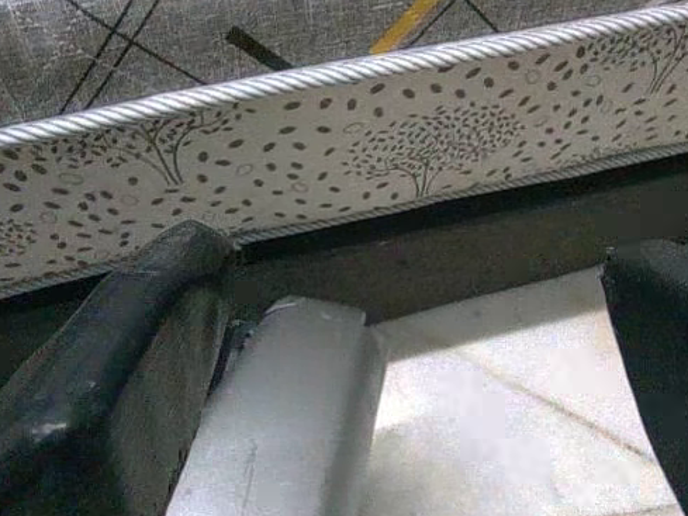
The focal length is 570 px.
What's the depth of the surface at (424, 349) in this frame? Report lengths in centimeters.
58.6 cm
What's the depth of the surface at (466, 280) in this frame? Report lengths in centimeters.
55.4 cm
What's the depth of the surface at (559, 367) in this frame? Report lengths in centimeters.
57.5 cm
